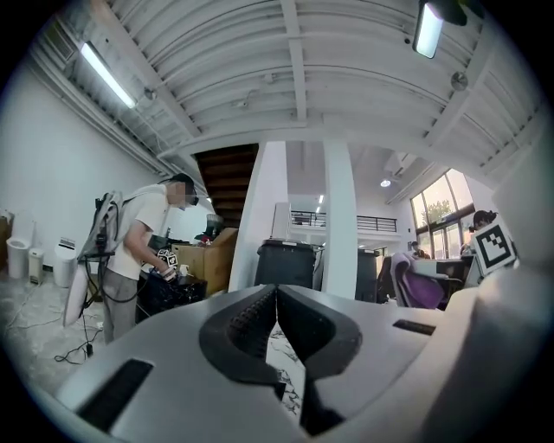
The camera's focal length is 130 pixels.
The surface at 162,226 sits 294 cm from the camera.
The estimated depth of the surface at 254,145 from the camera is 201 cm.
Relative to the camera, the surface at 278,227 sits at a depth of 235 cm.
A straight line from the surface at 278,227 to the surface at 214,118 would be 211 cm long.
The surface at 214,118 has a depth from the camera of 159 cm.
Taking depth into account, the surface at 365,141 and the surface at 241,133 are 166 cm apart.
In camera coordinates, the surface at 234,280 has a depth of 118 cm.
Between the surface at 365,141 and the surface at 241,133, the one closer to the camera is the surface at 365,141.
